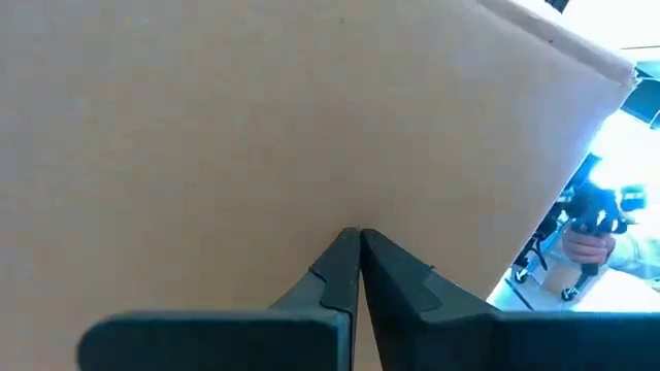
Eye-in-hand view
estimated depth of the point at (34,230) = 12.3 centimeters
sensor-to-point at (273,253) distance = 12.8 centimeters
the point at (233,292) distance to camera = 13.2 centimeters
